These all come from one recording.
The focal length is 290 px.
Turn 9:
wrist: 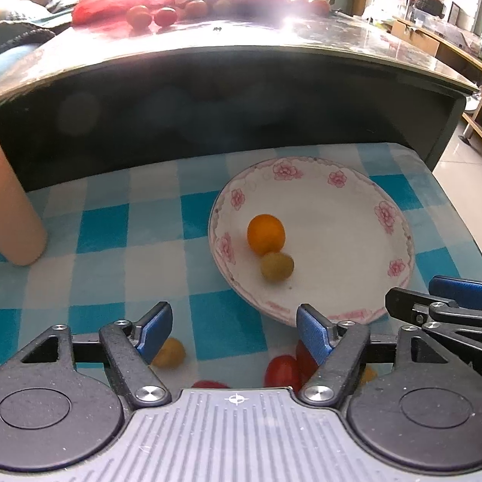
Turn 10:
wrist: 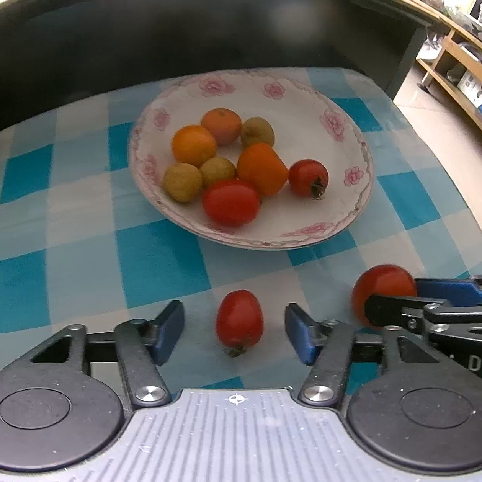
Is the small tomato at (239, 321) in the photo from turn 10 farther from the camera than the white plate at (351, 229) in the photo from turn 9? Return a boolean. False
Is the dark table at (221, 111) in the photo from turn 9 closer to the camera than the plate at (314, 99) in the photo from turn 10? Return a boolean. False
